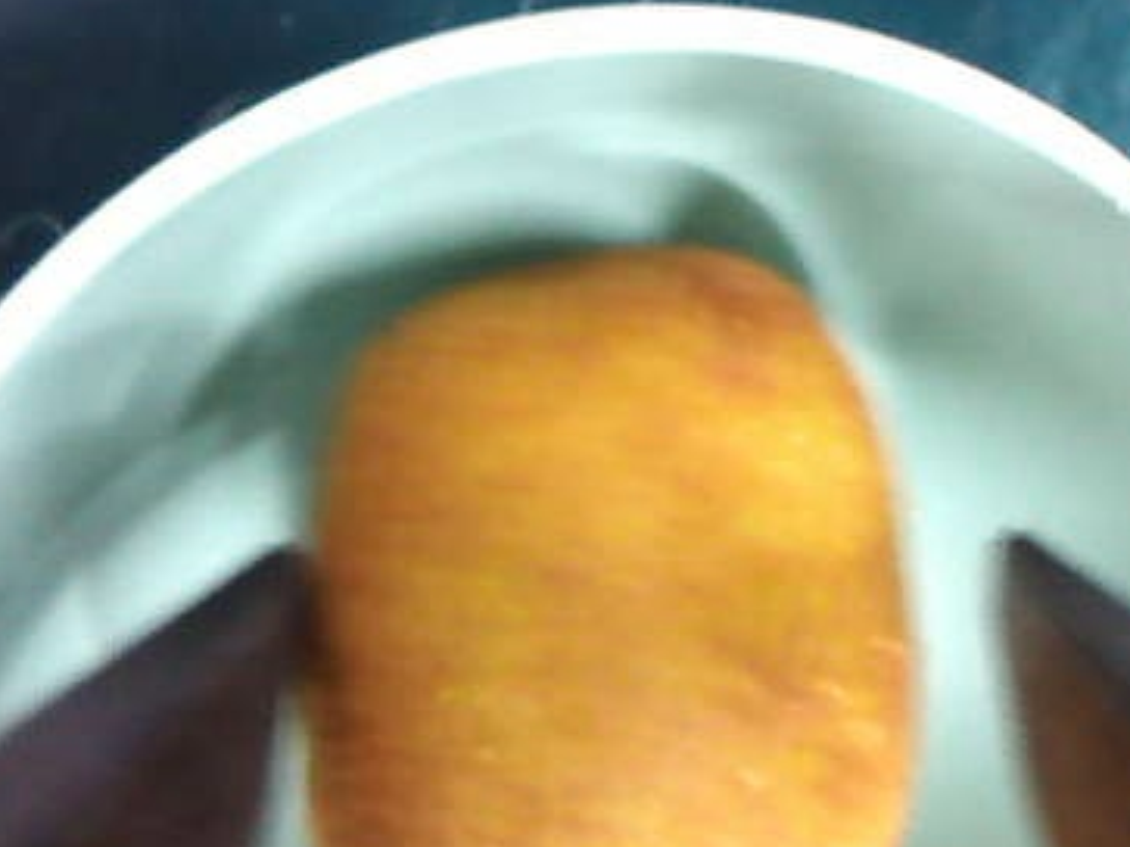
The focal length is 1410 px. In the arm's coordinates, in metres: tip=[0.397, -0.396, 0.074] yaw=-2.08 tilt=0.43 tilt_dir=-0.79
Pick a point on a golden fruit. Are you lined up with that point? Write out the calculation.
Golden fruit: at (614, 615)
Spot straight below the gripper: (664, 577)
Error right in the picture ≈ -0.005 m
Error up in the picture ≈ -0.002 m
Picture right, in the arm's axes = (cos(yaw), sin(yaw)) = (cos(-2.08), sin(-2.08)) = (-0.487, -0.873)
Picture up, in the arm's axes = (-sin(yaw), cos(yaw)) = (0.873, -0.487)
Move = error right · picture right + error up · picture up = -0.005 · (-0.487, -0.873) + (-0.002) · (0.873, -0.487) = (0.001, 0.005) m
New position = tip + move = (0.397, -0.396) + (0.001, 0.005) = (0.398, -0.391) m
Length of the move = √(0.001² + 0.005²) = 0.005 m
Lined up (within 0.02 m)? 0.005 < 0.02, so yes
